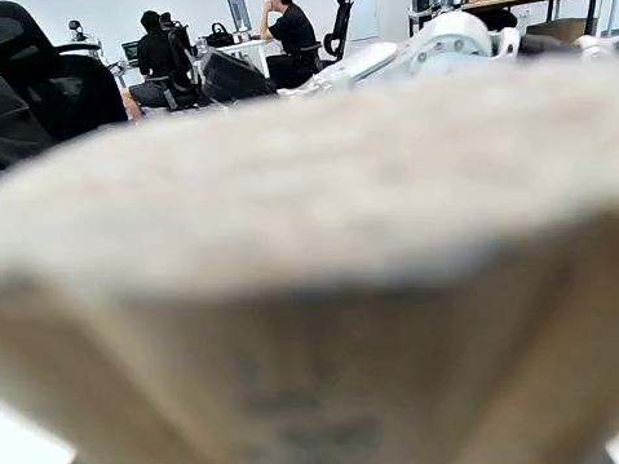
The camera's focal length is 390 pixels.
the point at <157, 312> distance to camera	42 millimetres
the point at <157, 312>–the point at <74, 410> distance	20 millimetres
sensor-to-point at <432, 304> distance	39 millimetres
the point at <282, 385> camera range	43 millimetres
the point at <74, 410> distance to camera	48 millimetres
